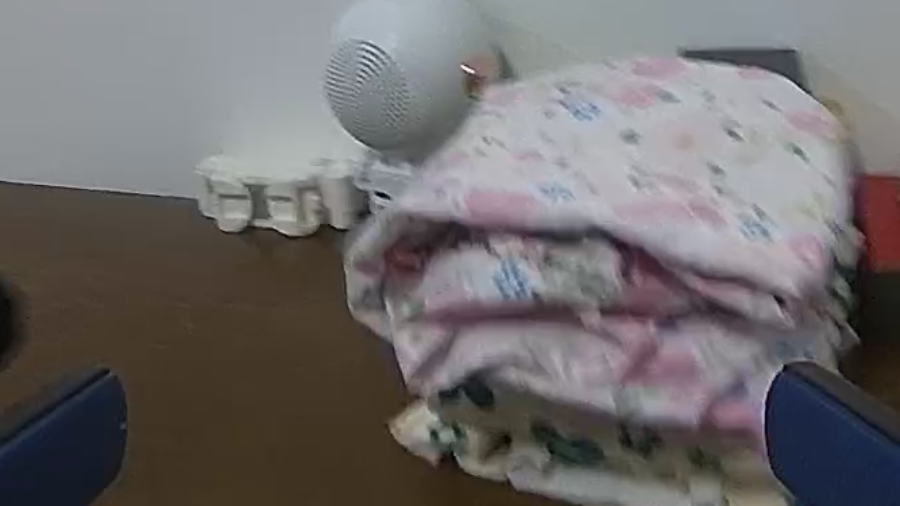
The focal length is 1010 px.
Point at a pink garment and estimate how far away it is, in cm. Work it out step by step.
Location: (625, 235)
Endpoints: (390, 207), (833, 263)
Apparent size = sqrt((833 - 390)^2 + (263 - 207)^2) = 447 px
True size: about 12.4 cm
Distance from the camera = focal length * true size / apparent size = 1010 * 12.4 / 447 = 28.0 cm
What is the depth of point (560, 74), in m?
0.380
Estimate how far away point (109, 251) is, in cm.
54.3
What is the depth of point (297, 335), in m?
0.432
